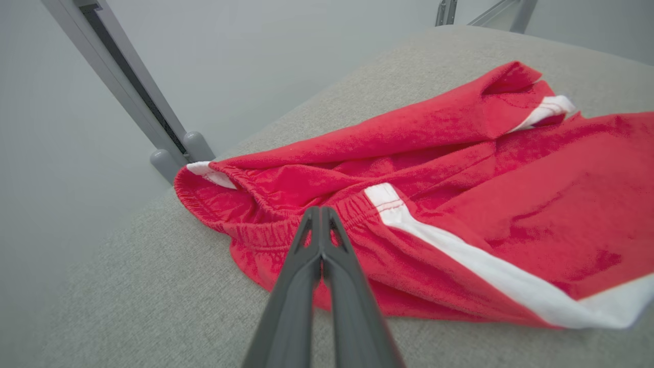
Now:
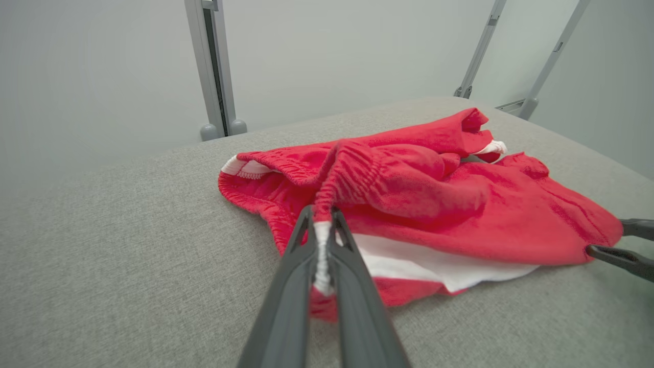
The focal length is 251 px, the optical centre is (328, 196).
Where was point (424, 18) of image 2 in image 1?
out of view
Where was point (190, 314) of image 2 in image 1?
out of view
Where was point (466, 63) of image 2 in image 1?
out of view
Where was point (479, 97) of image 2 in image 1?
[467, 9]
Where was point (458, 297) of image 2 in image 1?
out of view
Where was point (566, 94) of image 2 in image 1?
out of view
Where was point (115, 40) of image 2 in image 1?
out of view
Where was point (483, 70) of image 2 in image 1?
out of view
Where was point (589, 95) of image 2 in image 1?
out of view
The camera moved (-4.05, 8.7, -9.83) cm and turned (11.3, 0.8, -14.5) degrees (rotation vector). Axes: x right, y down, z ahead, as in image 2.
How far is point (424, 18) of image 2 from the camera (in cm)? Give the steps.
In image 1: out of view, so can't triangulate
Depth: about 73.8 cm
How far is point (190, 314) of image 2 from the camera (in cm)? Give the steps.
In image 1: out of view, so can't triangulate
Depth: about 14.1 cm
